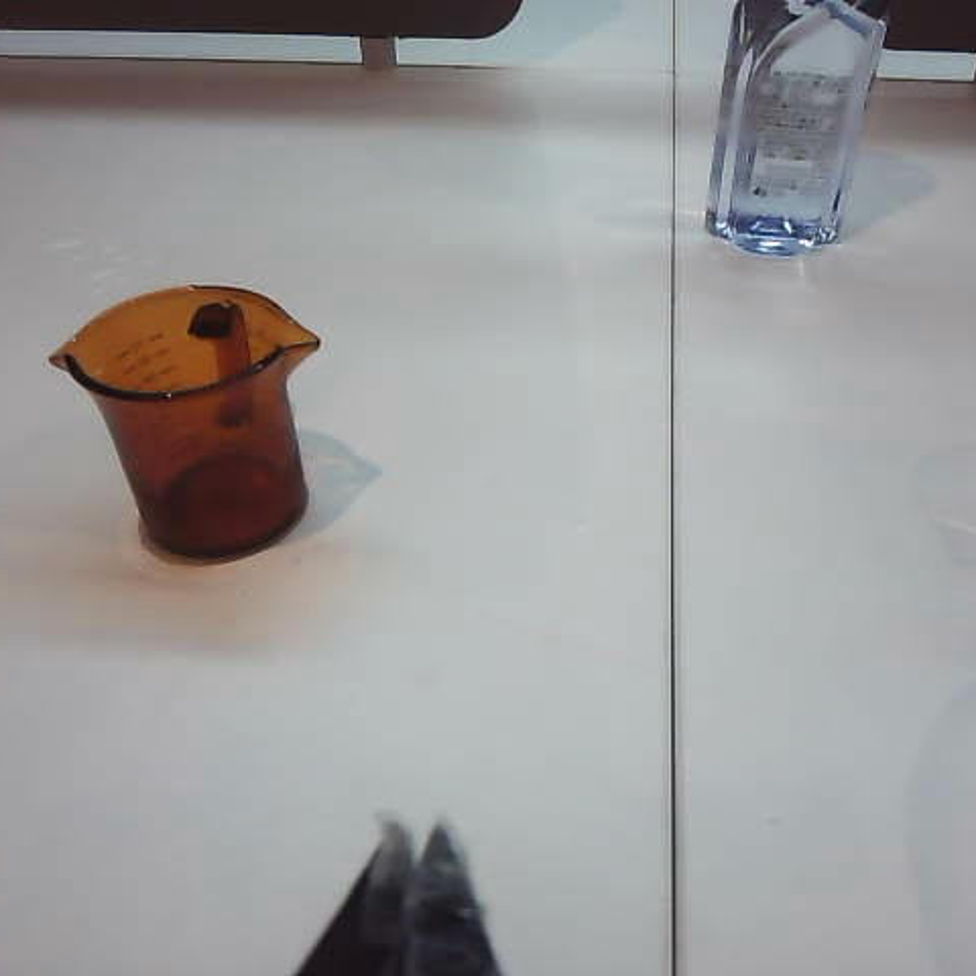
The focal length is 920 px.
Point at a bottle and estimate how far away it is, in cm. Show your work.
Pixel: (802, 55)
Endpoints: (720, 112), (859, 132)
Span in pixels = sqrt((859 - 720)^2 + (132 - 112)^2) = 140 px
Real span: about 5.8 cm
Depth = focal length * real span / span in pixels = 920 * 5.8 / 140 = 38.1 cm
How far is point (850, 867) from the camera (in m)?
0.201
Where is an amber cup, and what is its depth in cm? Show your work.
Pixel: (186, 367)
Endpoints: (152, 294), (285, 532)
Span in pixels = sqrt((285 - 152)^2 + (532 - 294)^2) = 273 px
Real span: about 8.0 cm
Depth = focal length * real span / span in pixels = 920 * 8.0 / 273 = 27.0 cm
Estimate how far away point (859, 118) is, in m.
0.390
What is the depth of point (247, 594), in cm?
26.5
